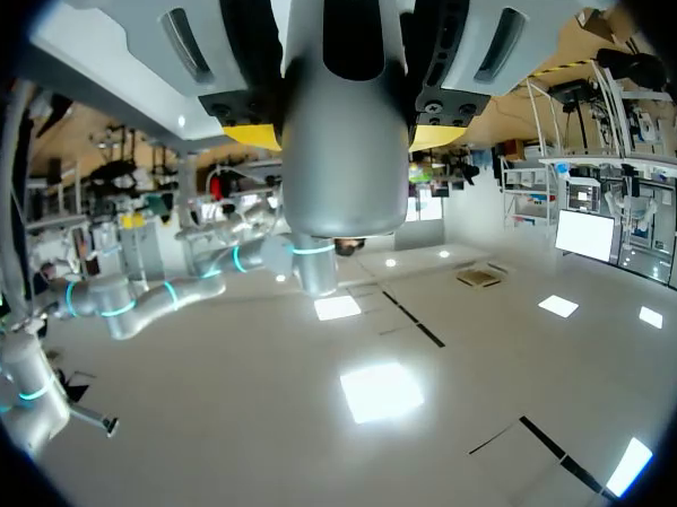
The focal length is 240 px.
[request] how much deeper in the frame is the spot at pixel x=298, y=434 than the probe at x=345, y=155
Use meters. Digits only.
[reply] 1.37
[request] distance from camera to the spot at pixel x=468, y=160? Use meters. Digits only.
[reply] 4.55
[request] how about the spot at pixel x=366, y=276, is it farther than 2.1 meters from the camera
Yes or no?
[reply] Yes
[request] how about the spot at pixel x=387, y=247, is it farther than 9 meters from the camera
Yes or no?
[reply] No
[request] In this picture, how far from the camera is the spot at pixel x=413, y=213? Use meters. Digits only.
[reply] 5.51
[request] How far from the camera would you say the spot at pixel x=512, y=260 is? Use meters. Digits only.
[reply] 4.14
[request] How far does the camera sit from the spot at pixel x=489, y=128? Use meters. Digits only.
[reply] 2.70
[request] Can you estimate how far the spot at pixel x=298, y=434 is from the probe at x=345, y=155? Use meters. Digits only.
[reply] 2.01
